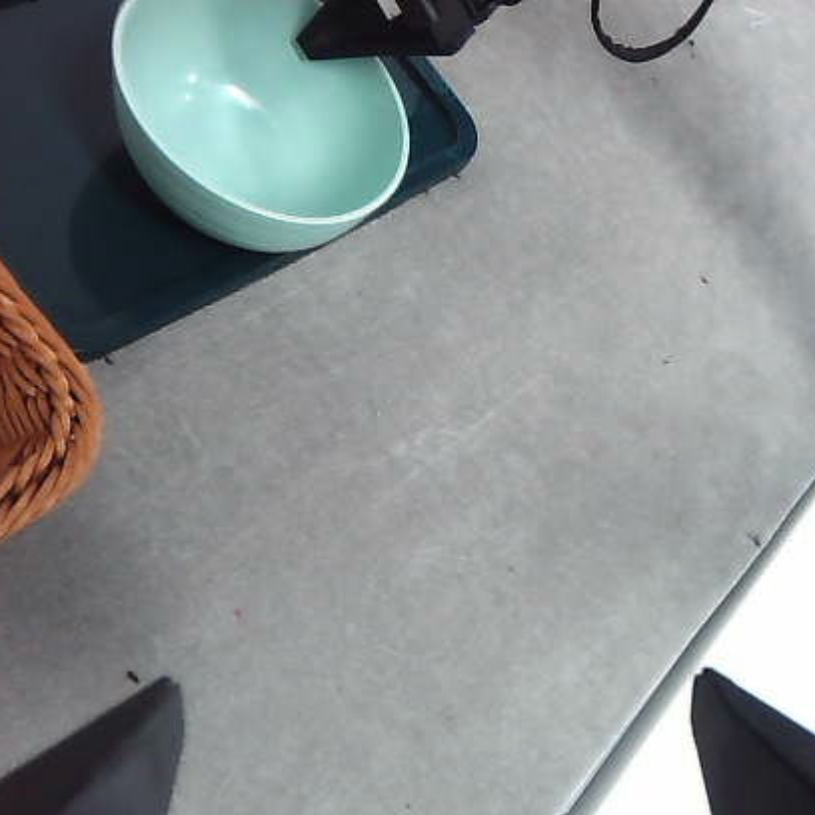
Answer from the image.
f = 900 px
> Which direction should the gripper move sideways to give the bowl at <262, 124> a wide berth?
Right.
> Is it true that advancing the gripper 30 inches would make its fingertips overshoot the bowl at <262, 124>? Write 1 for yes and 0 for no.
1
